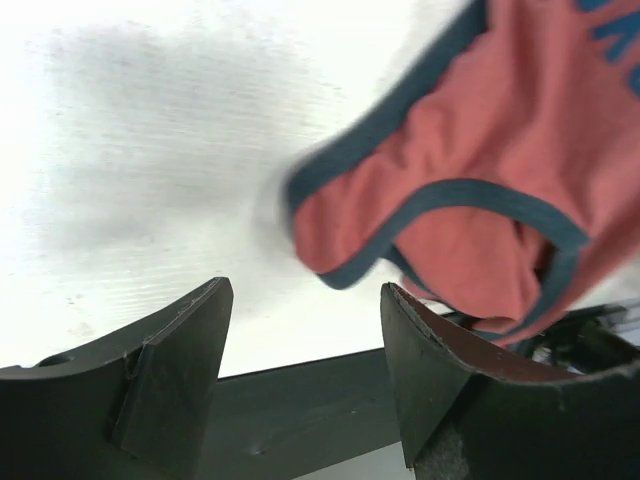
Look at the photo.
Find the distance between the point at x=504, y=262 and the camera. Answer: roughly 9.2 in
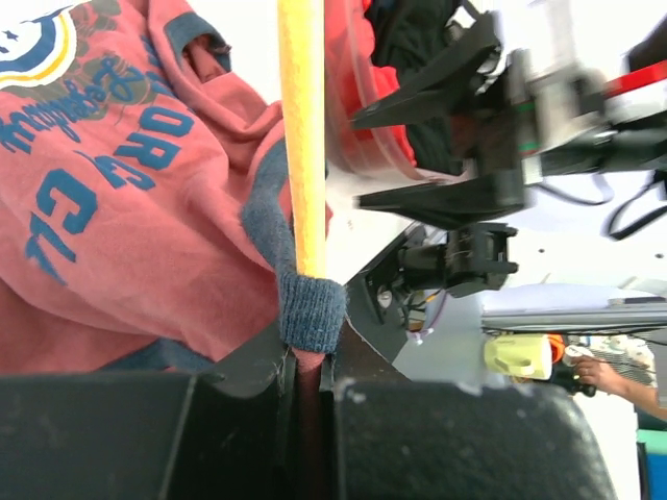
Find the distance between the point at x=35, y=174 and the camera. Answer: roughly 8.0 in
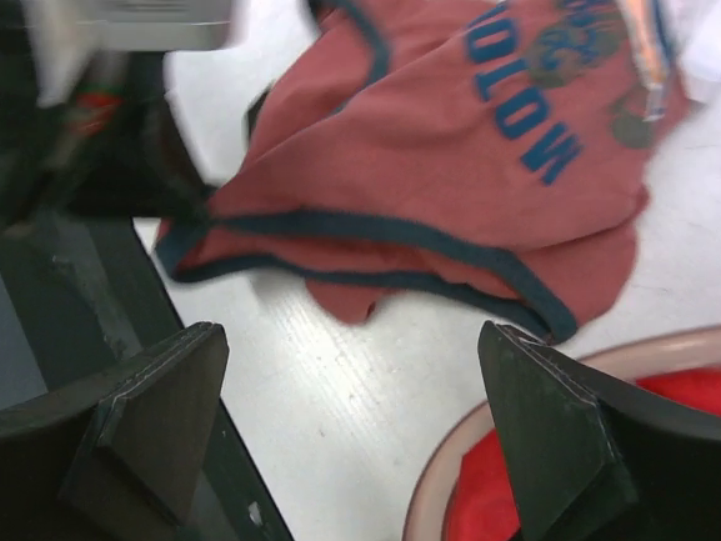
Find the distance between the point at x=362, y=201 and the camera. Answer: roughly 10.6 in
